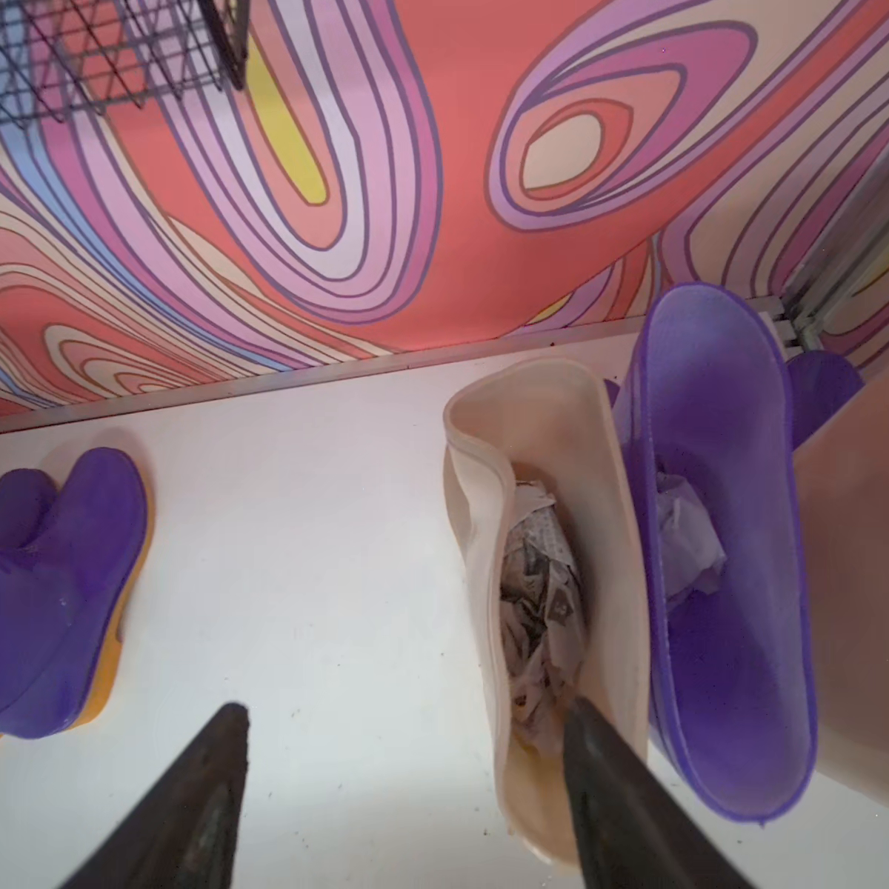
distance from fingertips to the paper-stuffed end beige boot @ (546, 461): 17.1 cm.
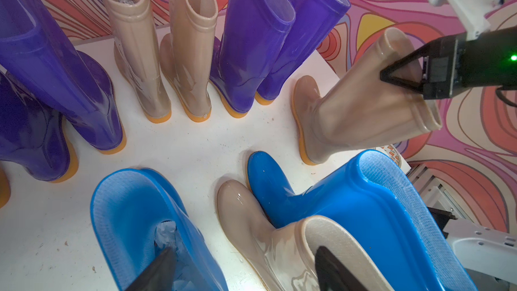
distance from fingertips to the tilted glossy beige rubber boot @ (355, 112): 36.2 cm.
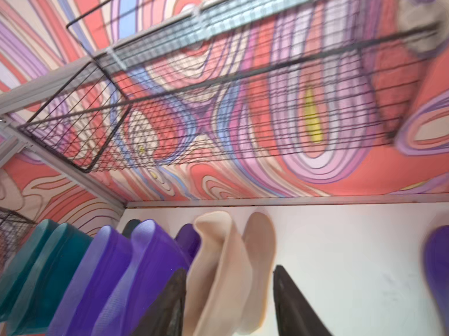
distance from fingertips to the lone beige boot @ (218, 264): 17.8 cm.
